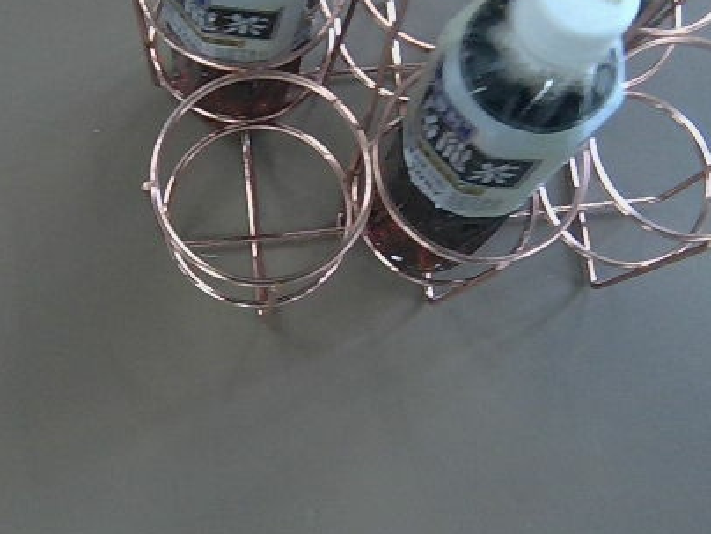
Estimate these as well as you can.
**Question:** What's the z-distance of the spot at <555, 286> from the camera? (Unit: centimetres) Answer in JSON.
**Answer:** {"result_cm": 44.6}

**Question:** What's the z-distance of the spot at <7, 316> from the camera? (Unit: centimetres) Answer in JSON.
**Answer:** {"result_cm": 40.1}

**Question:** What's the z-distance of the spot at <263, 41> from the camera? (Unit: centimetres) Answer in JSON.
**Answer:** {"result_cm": 30.3}

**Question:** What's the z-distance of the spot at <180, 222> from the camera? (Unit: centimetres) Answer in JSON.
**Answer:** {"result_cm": 42.3}

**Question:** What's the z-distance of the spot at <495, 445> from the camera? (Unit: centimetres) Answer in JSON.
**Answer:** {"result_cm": 42.5}

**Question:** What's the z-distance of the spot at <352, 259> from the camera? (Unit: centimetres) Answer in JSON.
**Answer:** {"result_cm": 43.2}

